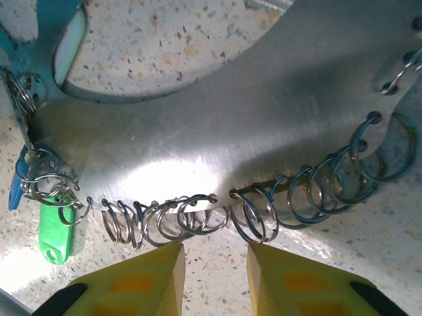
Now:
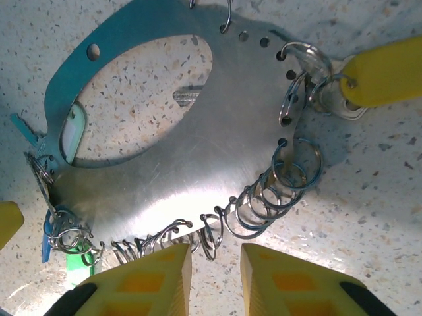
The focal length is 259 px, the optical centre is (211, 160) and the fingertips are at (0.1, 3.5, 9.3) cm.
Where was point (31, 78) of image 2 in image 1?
out of view
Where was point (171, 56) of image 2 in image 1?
out of view
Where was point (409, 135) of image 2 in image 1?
out of view
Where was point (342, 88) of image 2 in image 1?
out of view
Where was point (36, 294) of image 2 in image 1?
[1, 245]
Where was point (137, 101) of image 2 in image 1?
[163, 2]
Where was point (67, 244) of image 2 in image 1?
[44, 191]
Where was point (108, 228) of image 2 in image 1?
[101, 182]
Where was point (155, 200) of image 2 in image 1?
[174, 160]
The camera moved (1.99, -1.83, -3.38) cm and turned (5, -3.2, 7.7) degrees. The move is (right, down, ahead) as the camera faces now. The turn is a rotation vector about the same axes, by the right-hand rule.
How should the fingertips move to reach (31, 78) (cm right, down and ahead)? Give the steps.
Same point in image 1: out of view, so can't triangulate
Estimated depth ≈ 16.5 cm
Right of the camera ≈ -11.7 cm
Down from the camera ≈ -5.4 cm
Offset = (right, down, depth) − fingertips = (-11.7, -5.4, 16.5) − (0.1, 3.5, 9.3) = (-11.8, -8.9, 7.2) cm
Between the fingers? no
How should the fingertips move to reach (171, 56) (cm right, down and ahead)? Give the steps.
Same point in image 1: out of view, so can't triangulate
Estimated depth ≈ 13.0 cm
Right of the camera = (x − centre x) × depth ÷ focal length = (171 − 211) × 13.0 ÷ 259 = -2.0 cm
Down from the camera = (y − centre y) × depth ÷ focal length = (56 − 160) × 13.0 ÷ 259 = -5.2 cm
Offset = (right, down, depth) − fingertips = (-2.0, -5.2, 13.0) − (0.1, 3.5, 9.3) = (-2.1, -8.7, 3.7) cm
Between the fingers? no
